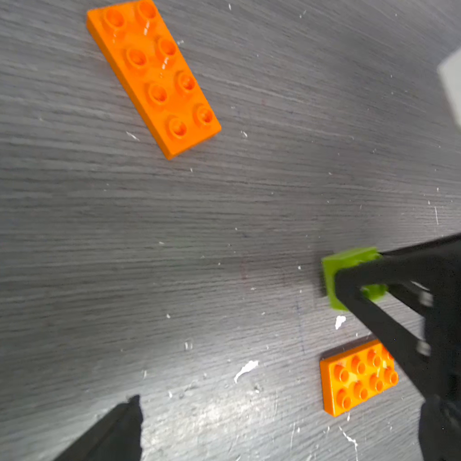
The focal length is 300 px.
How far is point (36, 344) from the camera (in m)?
0.12
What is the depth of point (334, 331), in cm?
20.9
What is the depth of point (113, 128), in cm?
13.9
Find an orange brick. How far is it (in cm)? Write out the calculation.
Location: (357, 376)
Edges: (342, 352), (366, 400)
Apparent size = sqrt((366 - 342)^2 + (400 - 352)^2) = 54 px
Actual size ≈ 3.6 cm
Depth = focal length * actual size / apparent size = 300 * 3.6 / 54 = 20.0 cm
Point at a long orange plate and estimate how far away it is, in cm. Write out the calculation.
Location: (154, 75)
Edges: (124, 88), (183, 56)
Apparent size = sqrt((183 - 124)^2 + (88 - 56)^2) = 67 px
Actual size ≈ 3.3 cm
Depth = focal length * actual size / apparent size = 300 * 3.3 / 67 = 14.8 cm
